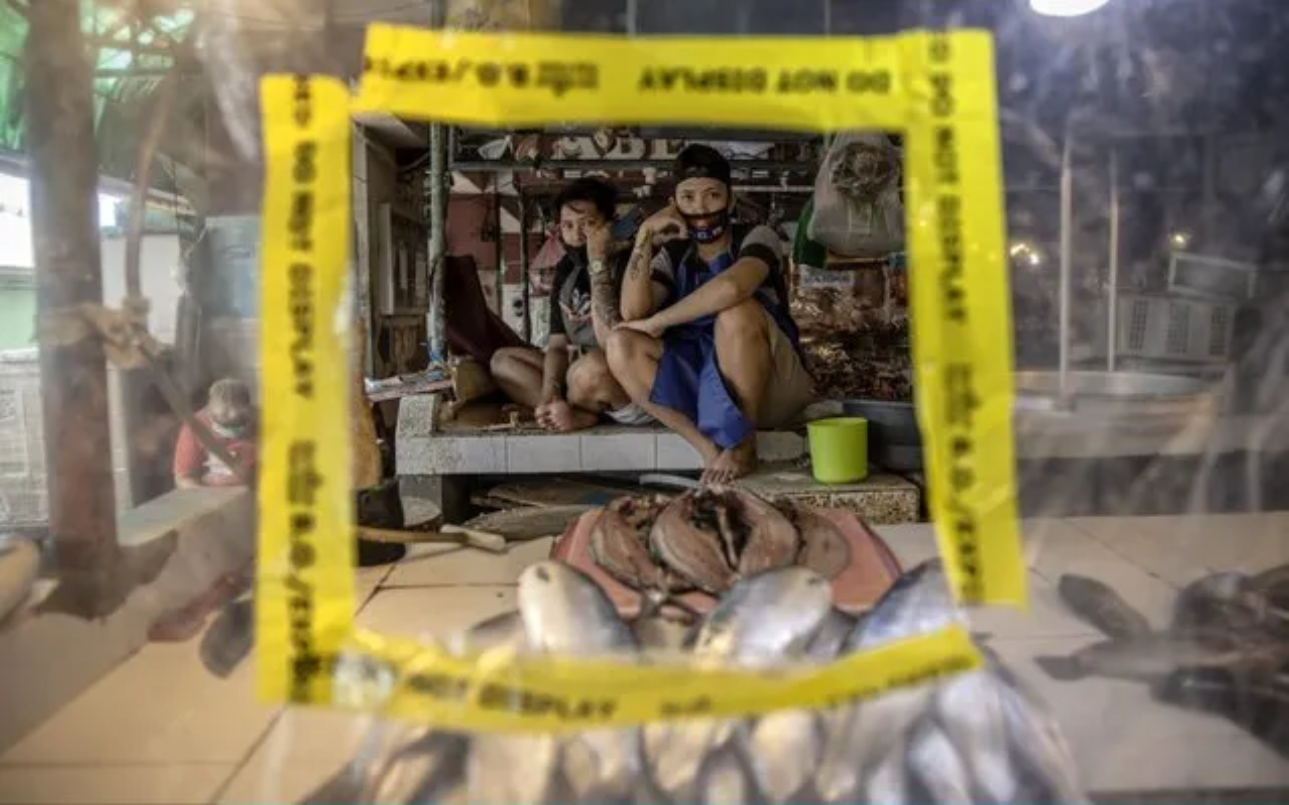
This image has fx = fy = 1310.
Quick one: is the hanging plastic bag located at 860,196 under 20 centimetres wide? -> no
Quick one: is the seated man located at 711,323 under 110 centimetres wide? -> yes
